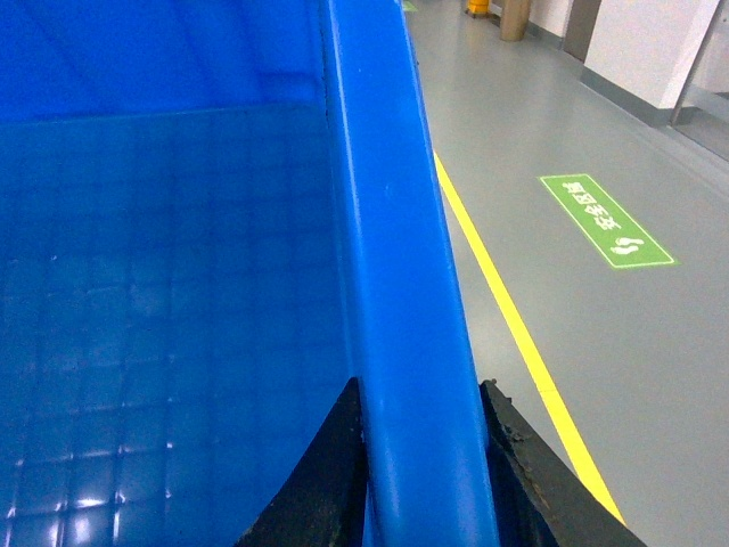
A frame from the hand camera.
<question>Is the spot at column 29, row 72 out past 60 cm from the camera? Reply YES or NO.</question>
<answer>NO</answer>
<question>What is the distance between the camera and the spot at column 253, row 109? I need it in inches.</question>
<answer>10.7 in</answer>
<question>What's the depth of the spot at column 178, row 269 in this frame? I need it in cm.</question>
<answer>24.0 cm</answer>
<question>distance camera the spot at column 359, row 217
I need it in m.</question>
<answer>0.078 m</answer>
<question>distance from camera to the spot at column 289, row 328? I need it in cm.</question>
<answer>23.1 cm</answer>
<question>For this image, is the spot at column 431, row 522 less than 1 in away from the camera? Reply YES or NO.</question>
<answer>NO</answer>
